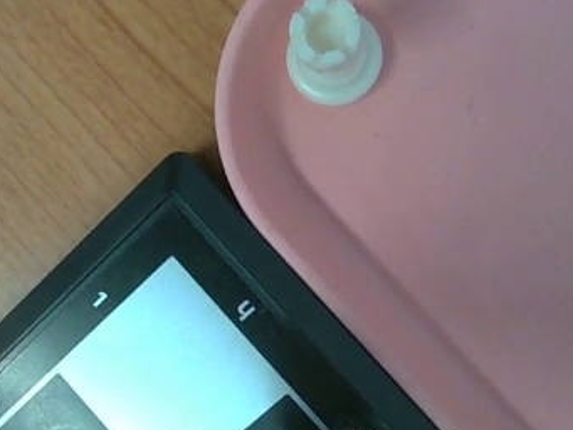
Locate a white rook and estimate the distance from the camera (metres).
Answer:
(335,49), 0.102 metres

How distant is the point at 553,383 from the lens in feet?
0.414

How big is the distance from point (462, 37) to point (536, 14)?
14 mm

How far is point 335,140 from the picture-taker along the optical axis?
0.425 feet

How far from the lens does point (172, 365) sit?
0.398 ft

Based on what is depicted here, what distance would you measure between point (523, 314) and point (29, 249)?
10.3 centimetres

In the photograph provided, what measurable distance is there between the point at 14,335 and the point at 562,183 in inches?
4.26

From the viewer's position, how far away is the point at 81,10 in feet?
0.451

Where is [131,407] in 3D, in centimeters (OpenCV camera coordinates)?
(-2.9, 3.7, 12.3)

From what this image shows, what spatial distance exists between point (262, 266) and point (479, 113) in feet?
0.164

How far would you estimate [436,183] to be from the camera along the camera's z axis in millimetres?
127

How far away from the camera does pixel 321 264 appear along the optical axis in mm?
121

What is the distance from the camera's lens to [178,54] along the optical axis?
0.135 metres

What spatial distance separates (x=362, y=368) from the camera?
0.385 ft

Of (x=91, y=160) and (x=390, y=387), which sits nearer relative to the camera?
(x=390, y=387)

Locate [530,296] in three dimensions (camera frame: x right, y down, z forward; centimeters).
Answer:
(4.6, 1.6, 12.6)
